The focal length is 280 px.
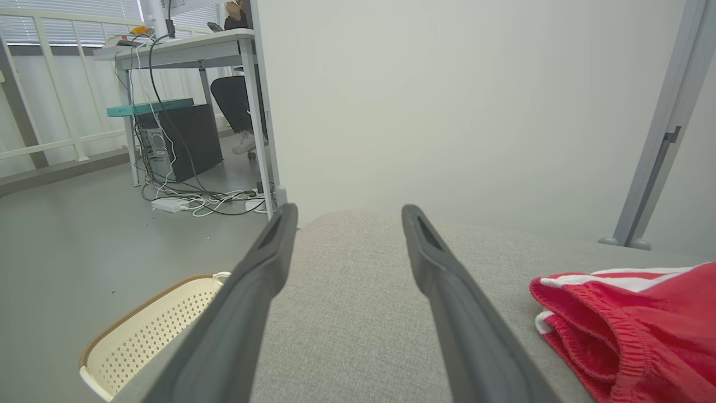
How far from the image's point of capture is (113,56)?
53.03 inches

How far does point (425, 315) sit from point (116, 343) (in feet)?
2.055

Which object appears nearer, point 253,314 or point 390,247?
point 253,314

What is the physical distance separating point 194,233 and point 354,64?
0.977 meters

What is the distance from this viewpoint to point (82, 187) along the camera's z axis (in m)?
1.763

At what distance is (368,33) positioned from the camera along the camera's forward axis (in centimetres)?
67.9

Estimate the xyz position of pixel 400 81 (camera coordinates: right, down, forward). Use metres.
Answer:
(0.104, -0.281, 0.690)

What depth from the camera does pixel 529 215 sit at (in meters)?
0.672

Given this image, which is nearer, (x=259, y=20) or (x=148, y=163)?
(x=259, y=20)

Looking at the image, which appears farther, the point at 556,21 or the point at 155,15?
the point at 155,15

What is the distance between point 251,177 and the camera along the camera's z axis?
1.799 meters

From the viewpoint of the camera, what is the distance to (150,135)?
1626mm

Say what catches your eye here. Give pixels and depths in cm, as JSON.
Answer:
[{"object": "shorts", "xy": [643, 330], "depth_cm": 17.2}]

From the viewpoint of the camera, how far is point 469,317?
0.199 feet

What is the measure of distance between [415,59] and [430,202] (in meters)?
0.374

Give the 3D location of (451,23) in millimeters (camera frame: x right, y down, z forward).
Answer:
(205, -378, 602)

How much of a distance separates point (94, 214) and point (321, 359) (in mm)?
1764

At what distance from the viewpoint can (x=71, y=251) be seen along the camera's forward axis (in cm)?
106.6
